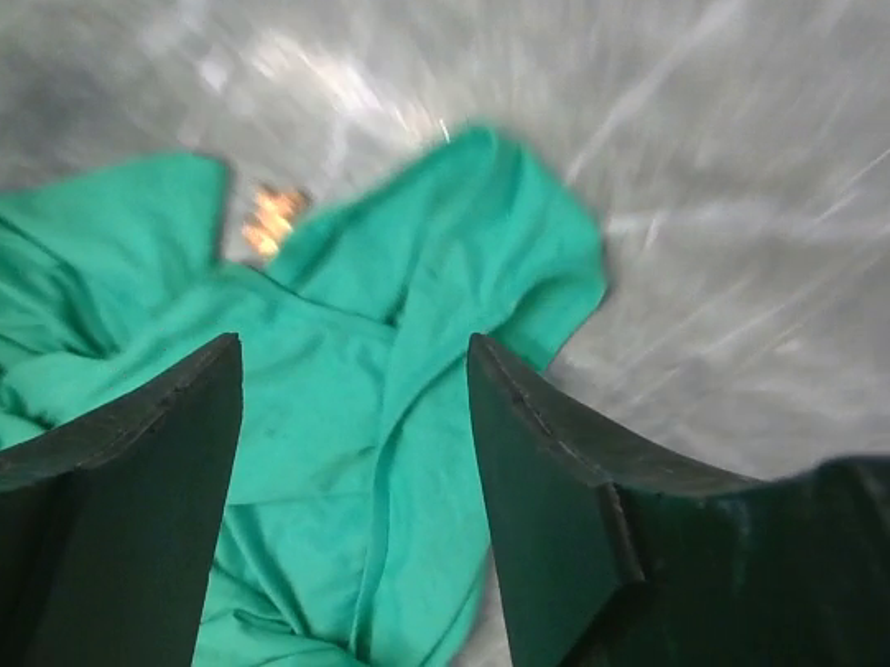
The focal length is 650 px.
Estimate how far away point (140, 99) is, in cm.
40.5
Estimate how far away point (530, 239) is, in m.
0.319
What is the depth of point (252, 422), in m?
0.372
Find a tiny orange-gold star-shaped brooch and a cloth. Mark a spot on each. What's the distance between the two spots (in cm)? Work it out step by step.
Tiny orange-gold star-shaped brooch: pixel (277, 206), depth ≈ 36.9 cm
Cloth: pixel (13, 312), depth ≈ 40.1 cm
Difference across the image ≈ 18.1 cm
Depth difference = 40.1 - 36.9 = 3.2 cm
Straight-line distance = √(difference across the image² + depth difference²) = √(18.1² + 3.2²) = 18.4 cm
